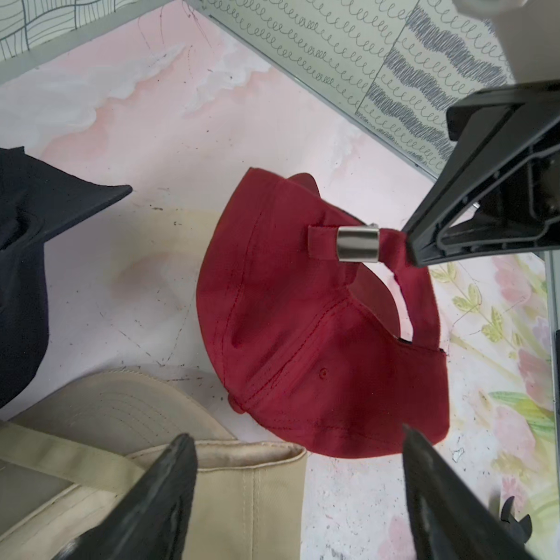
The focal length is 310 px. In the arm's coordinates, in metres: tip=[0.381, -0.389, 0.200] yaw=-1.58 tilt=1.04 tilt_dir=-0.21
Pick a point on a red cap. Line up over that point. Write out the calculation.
Red cap: pixel (315, 364)
Where the gripper would land: (241, 460)
Offset right in the picture ≈ 0.049 m
Offset up in the picture ≈ 0.056 m
Picture right, in the arm's axes = (cos(yaw), sin(yaw)) = (cos(-1.58), sin(-1.58)) = (-0.009, -1.000)
Picture up, in the arm's axes = (-sin(yaw), cos(yaw)) = (1.000, -0.009)
Move = offset right · picture right + offset up · picture up = 0.049 · (-0.009, -1.000) + 0.056 · (1.000, -0.009) = (0.056, -0.050) m
Target = tip + move = (0.381, -0.389) + (0.056, -0.050) = (0.437, -0.439) m
Length of the move = √(0.056² + (-0.050)²) = 0.075 m
Lined up already (within 0.02 m)? 0.075 ≥ 0.02, so no
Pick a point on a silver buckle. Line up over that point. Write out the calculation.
Silver buckle: pixel (356, 238)
Where the gripper would land: (241, 460)
Offset right in the picture ≈ 0.032 m
Offset up in the picture ≈ 0.086 m
Picture right, in the arm's axes = (cos(yaw), sin(yaw)) = (cos(-1.58), sin(-1.58)) = (-0.009, -1.000)
Picture up, in the arm's axes = (-sin(yaw), cos(yaw)) = (1.000, -0.009)
Move = offset right · picture right + offset up · picture up = 0.032 · (-0.009, -1.000) + 0.086 · (1.000, -0.009) = (0.086, -0.033) m
Target = tip + move = (0.381, -0.389) + (0.086, -0.033) = (0.467, -0.422) m
Length of the move = √(0.086² + (-0.033)²) = 0.092 m
Lined up already (within 0.02 m)? 0.092 ≥ 0.02, so no
